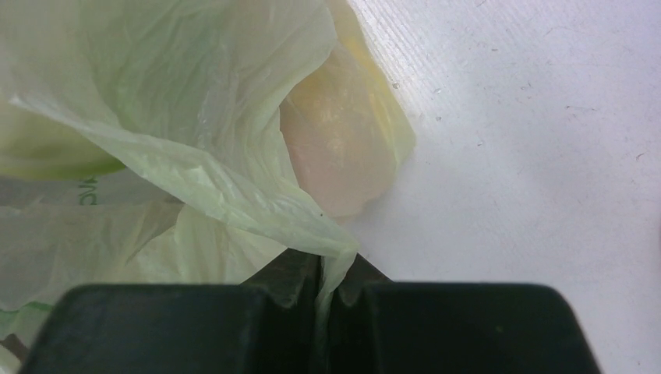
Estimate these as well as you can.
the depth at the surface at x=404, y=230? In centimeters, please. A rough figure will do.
Around 29 cm.
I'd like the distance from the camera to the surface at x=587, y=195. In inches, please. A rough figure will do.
Roughly 10 in.
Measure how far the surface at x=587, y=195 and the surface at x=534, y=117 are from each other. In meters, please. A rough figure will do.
That's roughly 0.08 m.
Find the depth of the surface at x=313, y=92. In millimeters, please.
About 261 mm.
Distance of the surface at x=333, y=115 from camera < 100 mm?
no
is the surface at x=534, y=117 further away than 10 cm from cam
yes
